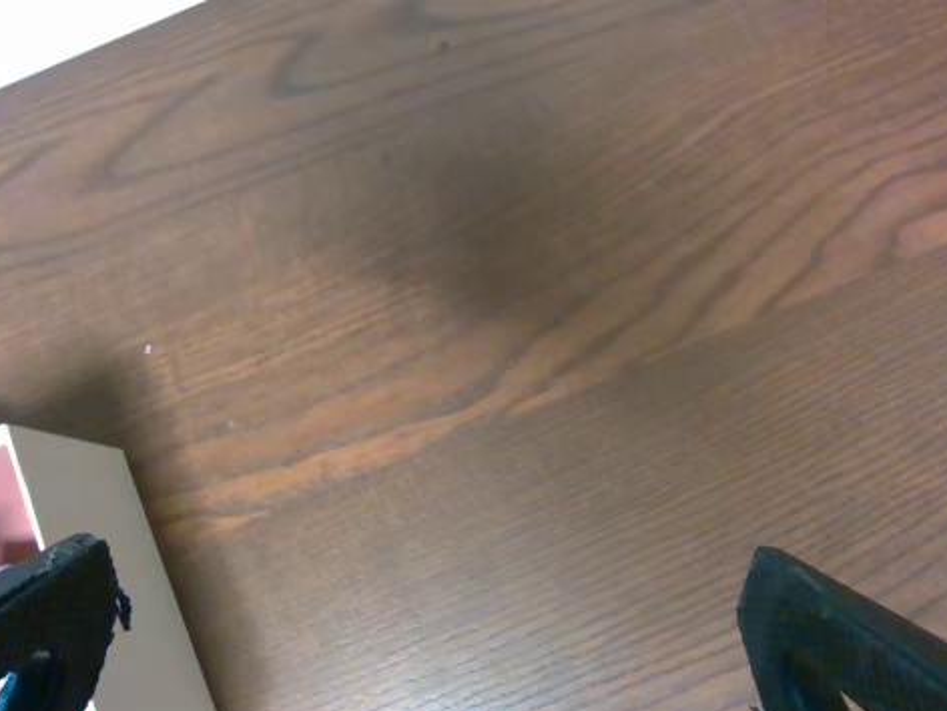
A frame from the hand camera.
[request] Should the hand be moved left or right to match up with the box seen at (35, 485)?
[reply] left
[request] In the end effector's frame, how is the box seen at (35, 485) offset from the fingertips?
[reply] 16.8 centimetres to the left, 9.5 centimetres down, 16.0 centimetres forward
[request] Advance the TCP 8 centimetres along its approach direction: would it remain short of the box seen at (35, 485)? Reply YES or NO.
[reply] YES
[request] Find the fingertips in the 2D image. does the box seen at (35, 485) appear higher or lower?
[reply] higher
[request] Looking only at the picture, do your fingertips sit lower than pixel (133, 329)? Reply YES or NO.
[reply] YES
